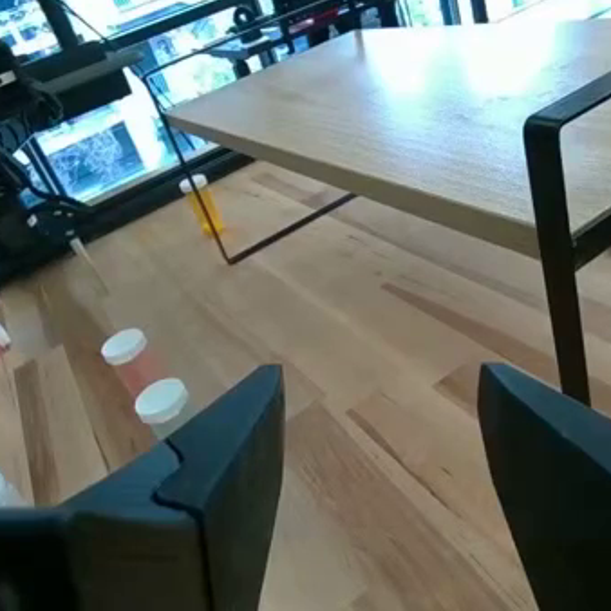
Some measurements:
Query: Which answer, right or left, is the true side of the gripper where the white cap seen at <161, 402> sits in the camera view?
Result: left
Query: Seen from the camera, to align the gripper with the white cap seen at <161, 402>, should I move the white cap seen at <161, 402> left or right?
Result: right
